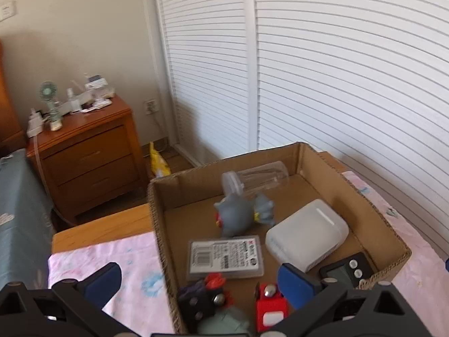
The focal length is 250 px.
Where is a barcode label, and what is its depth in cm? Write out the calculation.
Location: (224, 256)
Opposite edges: (189, 259), (258, 254)
Apparent size = √((258 − 189)² + (259 − 254)²) = 69 px
Physical size ≈ 8.0 cm
Depth = focal length × physical size / apparent size = 250 × 8.0 / 69 = 29.0 cm
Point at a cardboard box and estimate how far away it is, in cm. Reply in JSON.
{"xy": [155, 216], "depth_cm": 29.1}
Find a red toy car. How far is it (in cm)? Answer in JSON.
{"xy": [270, 311], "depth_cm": 20.0}
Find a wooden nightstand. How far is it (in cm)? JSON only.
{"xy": [92, 159], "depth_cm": 98.6}
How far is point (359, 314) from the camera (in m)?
0.06
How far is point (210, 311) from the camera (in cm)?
21.7
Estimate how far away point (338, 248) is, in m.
0.28
